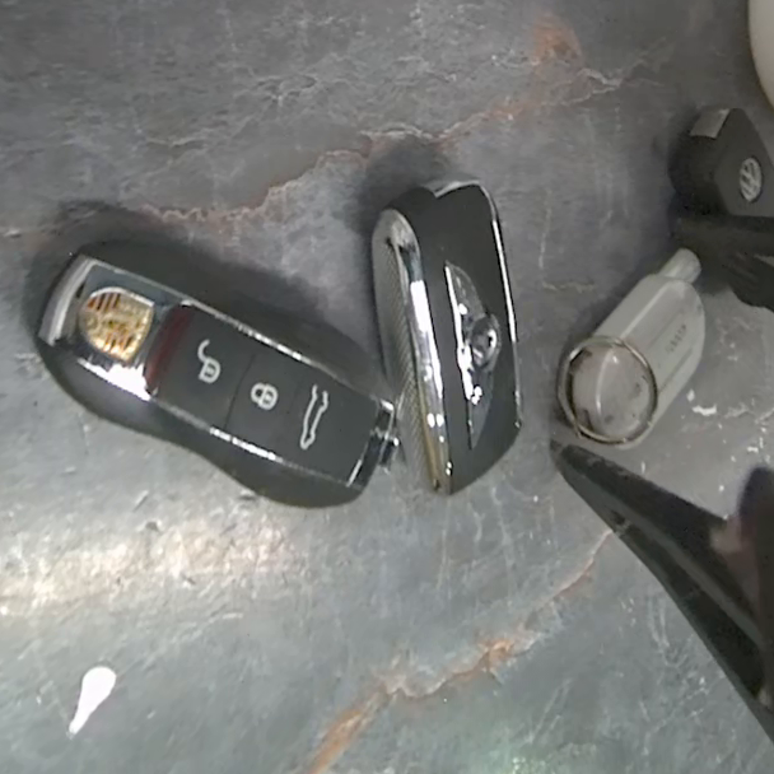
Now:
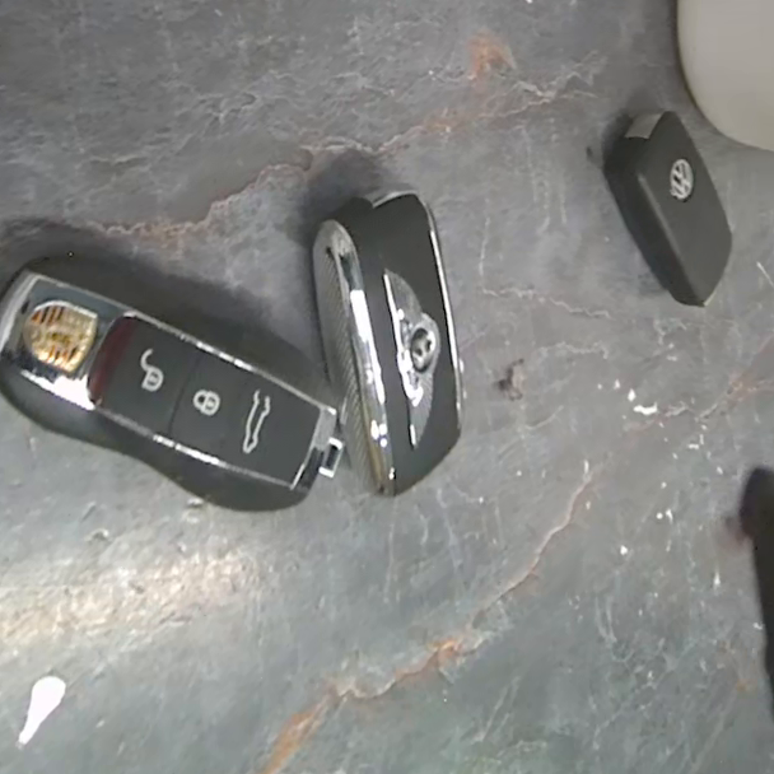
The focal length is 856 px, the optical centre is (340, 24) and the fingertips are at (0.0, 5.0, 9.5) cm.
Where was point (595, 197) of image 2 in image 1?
[658, 191]
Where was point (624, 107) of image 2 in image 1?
[691, 100]
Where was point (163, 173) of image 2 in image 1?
[220, 157]
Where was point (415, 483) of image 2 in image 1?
[472, 481]
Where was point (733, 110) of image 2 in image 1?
out of view
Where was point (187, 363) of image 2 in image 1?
[244, 355]
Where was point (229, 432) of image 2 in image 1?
[286, 426]
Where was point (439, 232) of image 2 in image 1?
[501, 223]
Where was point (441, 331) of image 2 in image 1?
[501, 327]
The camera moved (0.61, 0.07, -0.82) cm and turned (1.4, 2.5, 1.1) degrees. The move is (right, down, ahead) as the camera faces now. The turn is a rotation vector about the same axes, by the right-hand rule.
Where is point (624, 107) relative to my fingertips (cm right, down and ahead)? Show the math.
In image 1: (691, 100)
Lens distortion: small
Corrected for the turn = (691, 100) rotated by (-1.4, -2.5, -1.1) degrees = (650, 113)
Disparity in x = 650 − 624 = 26 px
Pixels from centre = 650 − 340 = 310 px
Depth = (focal length × move right − pixels from centre × move ahead) ÷ disparity = (856 × 0.61 − 310 × (-0.82)) ÷ 26 = (522.16 − (-254.2)) ÷ 26 = 776.36 ÷ 26 = 29.9 cm
Right of the camera ≈ 9.9 cm
Down from the camera ≈ 2.7 cm
Offset = (right, down, depth) − fingertips = (9.9, 2.7, 29.9) − (0.0, 5.0, 9.5) = (9.9, -2.3, 20.4) cm
Between the fingers? no
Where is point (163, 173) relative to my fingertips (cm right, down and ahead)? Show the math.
In image 1: (220, 157)
Lens distortion: small
Corrected for the turn = (220, 157) rotated by (-1.4, -2.5, -1.1) degrees = (184, 182)
Disparity in x = 184 − 163 = 21 px
Pixels from centre = 184 − 340 = -156 px
Depth = (focal length × move right − pixels from centre × move ahead) ÷ disparity = (856 × 0.61 − (-156) × (-0.82)) ÷ 21 = (522.16 − 127.92) ÷ 21 = 394.24 ÷ 21 = 18.8 cm
Right of the camera ≈ -3.9 cm
Down from the camera ≈ 3.1 cm
Offset = (right, down, depth) − fingertips = (-3.9, 3.1, 18.8) − (0.0, 5.0, 9.5) = (-3.9, -1.9, 9.3) cm
Between the fingers? no
